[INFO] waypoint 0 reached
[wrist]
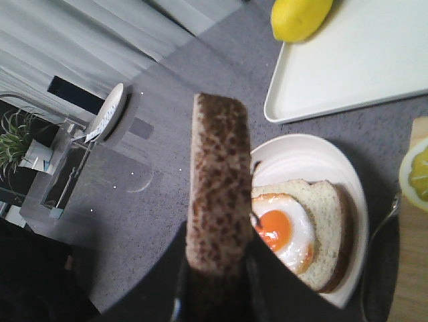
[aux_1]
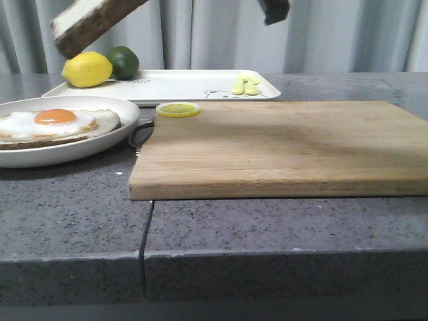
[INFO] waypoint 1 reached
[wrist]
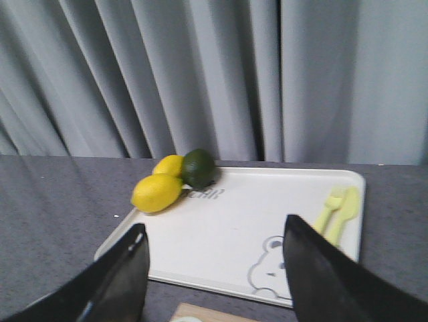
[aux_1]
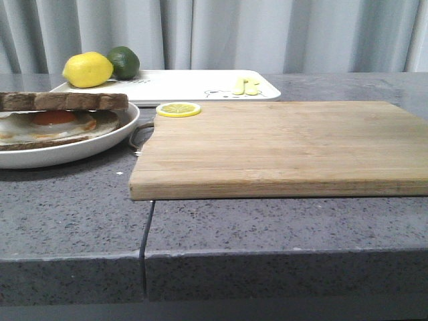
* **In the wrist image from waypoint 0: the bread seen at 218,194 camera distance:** 8.6 centimetres
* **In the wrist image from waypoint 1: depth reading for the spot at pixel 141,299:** 10.0 centimetres
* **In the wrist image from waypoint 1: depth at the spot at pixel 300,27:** 50.5 centimetres
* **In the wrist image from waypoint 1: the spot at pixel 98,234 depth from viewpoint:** 57.7 centimetres
